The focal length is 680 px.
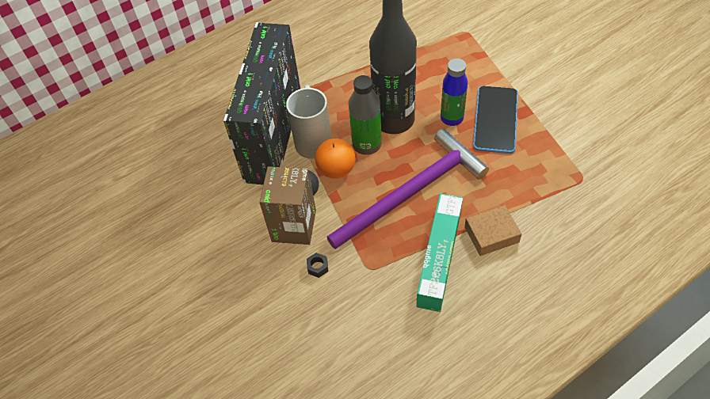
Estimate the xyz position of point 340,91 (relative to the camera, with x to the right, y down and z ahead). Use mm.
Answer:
(-28, -204, 1291)

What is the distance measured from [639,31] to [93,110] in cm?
106.5

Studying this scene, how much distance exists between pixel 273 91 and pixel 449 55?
0.404 metres

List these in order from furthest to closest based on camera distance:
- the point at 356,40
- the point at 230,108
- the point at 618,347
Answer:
the point at 618,347
the point at 356,40
the point at 230,108

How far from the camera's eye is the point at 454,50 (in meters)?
1.335

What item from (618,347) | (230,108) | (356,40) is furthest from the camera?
(618,347)

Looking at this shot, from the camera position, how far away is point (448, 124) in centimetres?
122.9

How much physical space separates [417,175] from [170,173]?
0.434 meters

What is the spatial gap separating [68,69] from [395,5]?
0.641 meters

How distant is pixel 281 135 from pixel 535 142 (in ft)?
1.453

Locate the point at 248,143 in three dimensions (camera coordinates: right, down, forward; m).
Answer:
(-0.169, -0.089, 1.086)

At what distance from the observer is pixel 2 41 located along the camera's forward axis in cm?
115.0

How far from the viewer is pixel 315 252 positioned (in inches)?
42.58

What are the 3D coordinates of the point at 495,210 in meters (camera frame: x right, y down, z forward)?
(0.225, 0.018, 1.092)

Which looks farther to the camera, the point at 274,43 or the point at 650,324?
the point at 650,324

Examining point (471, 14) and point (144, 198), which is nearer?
point (144, 198)

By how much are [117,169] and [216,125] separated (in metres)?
0.192

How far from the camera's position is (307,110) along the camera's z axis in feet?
3.921

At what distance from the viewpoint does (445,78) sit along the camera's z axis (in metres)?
1.155

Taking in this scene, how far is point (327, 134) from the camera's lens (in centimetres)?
117.7

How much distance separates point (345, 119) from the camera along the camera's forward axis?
1252mm

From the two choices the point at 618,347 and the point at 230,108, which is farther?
the point at 618,347

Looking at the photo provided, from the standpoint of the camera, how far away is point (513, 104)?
48.80 inches
